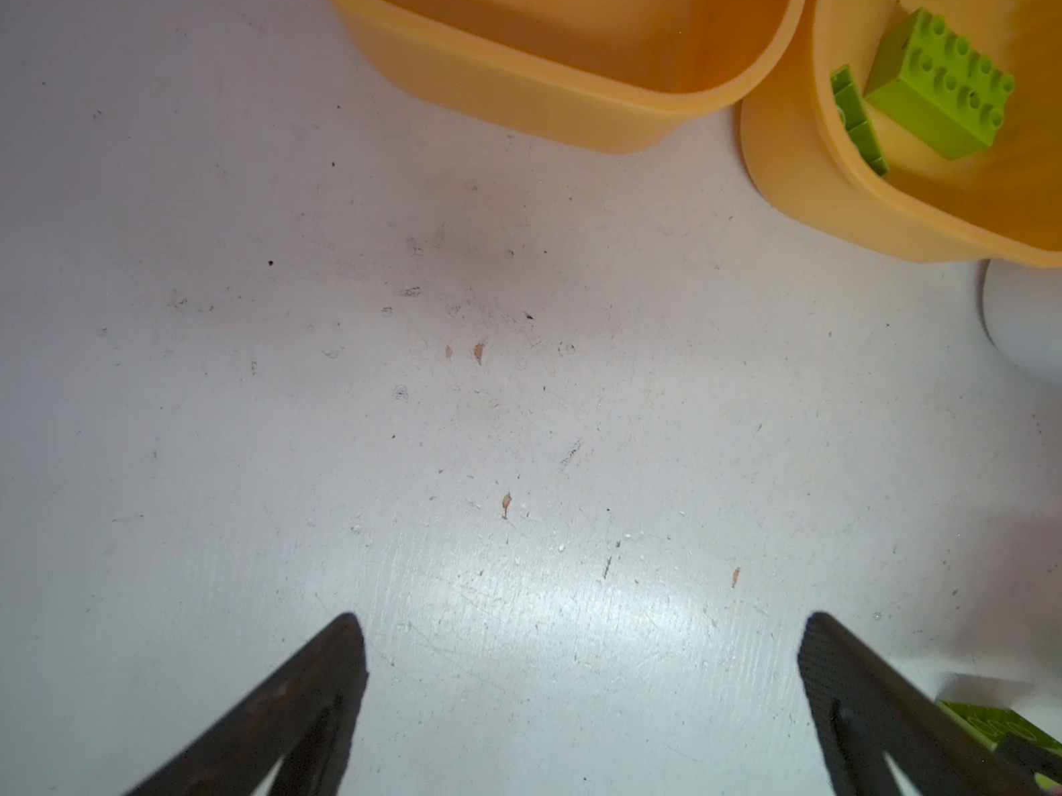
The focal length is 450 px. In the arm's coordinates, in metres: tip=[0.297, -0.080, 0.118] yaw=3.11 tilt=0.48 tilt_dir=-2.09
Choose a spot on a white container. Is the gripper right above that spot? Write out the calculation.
White container: pixel (1060, 316)
Spot straight below the gripper: (520, 497)
Error right in the picture ~ 0.246 m
Error up in the picture ~ 0.076 m
Picture right, in the arm's axes = (cos(yaw), sin(yaw)) = (cos(3.11), sin(3.11)) = (-1.000, 0.032)
Picture up, in the arm's axes = (-sin(yaw), cos(yaw)) = (-0.032, -1.000)
Move = error right * picture right + error up * picture up = 0.246 * (-1.000, 0.032) + 0.076 * (-0.032, -1.000) = (-0.248, -0.068) m
Goal = tip + move = (0.297, -0.080) + (-0.248, -0.068) = (0.049, -0.148) m
Length of the move = sqrt((-0.248)**2 + (-0.068)**2) = 0.257 m
Lined up (within 0.02 m)? 0.257 >= 0.02, so no
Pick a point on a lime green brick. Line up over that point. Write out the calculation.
Lime green brick: pixel (939, 86)
Spot straight below the gripper: (520, 497)
Error right in the picture ~ 0.187 m
Error up in the picture ~ 0.173 m
Picture right, in the arm's axes = (cos(yaw), sin(yaw)) = (cos(3.11), sin(3.11)) = (-1.000, 0.032)
Picture up, in the arm's axes = (-sin(yaw), cos(yaw)) = (-0.032, -1.000)
Move = error right * picture right + error up * picture up = 0.187 * (-1.000, 0.032) + 0.173 * (-0.032, -1.000) = (-0.193, -0.167) m
Goal = tip + move = (0.297, -0.080) + (-0.193, -0.167) = (0.104, -0.247) m
Length of the move = sqrt((-0.193)**2 + (-0.167)**2) = 0.255 m
Lined up before moving (within 0.02 m)? 0.255 >= 0.02, so no
